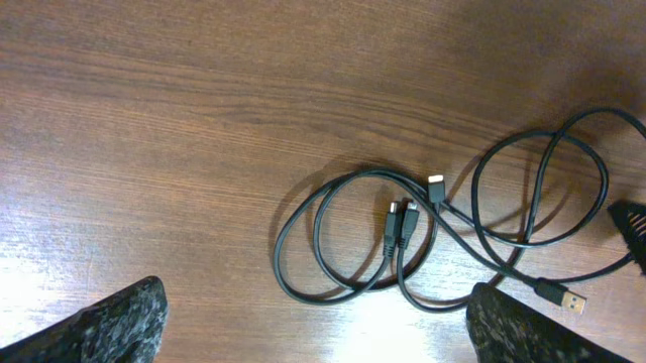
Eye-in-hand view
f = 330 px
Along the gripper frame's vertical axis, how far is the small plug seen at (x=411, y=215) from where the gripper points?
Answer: Down by 8.8 cm.
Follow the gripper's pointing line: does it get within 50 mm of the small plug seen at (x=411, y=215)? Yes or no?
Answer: No
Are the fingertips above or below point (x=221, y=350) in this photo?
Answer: Above.
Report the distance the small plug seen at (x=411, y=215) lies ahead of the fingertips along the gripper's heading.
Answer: About 18.7 cm.
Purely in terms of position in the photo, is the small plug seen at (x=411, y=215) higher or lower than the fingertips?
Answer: Higher.
